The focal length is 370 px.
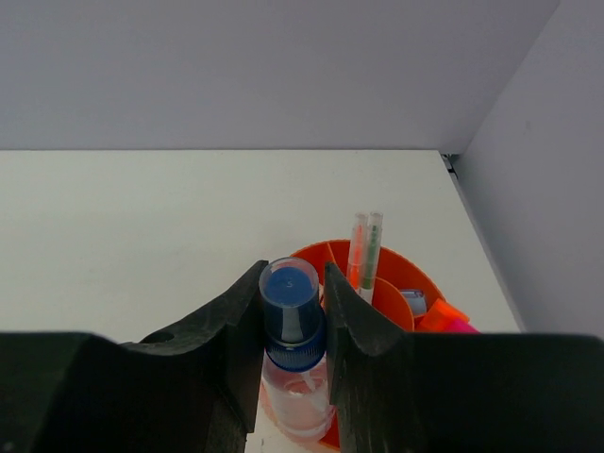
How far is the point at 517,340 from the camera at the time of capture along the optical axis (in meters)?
0.034

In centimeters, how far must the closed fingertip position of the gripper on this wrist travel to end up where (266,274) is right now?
2.9

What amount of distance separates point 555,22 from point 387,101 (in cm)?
17.9

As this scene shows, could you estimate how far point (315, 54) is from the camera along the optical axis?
1.230 ft

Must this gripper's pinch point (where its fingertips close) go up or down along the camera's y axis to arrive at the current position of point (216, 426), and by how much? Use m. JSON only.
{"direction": "down", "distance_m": 0.020}

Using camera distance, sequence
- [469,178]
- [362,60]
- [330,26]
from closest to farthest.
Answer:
[330,26] → [362,60] → [469,178]

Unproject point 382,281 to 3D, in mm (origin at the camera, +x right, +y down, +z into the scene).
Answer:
(50, 40, 255)

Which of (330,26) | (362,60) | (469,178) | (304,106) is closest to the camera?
(330,26)

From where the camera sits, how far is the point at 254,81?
0.392 metres

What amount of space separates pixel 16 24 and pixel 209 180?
0.216 meters

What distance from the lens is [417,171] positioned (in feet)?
1.606

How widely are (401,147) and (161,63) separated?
0.310 m

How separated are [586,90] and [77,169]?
53.0 cm

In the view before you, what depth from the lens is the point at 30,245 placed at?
35.6 centimetres

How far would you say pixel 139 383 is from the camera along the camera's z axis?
45mm

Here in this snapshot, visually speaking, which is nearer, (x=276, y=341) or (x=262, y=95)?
(x=276, y=341)

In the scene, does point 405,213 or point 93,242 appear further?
point 405,213

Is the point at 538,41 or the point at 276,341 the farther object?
the point at 538,41

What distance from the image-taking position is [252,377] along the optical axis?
10.8cm

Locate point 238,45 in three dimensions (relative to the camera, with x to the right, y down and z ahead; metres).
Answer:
(-0.070, -0.173, 0.358)

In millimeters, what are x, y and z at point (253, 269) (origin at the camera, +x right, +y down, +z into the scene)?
(-20, 16, 133)

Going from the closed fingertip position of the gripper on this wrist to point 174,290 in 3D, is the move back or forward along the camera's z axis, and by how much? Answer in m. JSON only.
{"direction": "forward", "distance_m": 0.201}

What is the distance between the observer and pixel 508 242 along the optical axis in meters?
0.448

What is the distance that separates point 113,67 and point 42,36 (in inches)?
2.27

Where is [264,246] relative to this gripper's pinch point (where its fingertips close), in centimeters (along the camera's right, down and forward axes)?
(-4.2, 0.5, 24.3)

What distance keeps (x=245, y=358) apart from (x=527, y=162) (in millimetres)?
424

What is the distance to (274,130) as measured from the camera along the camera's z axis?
1.474ft
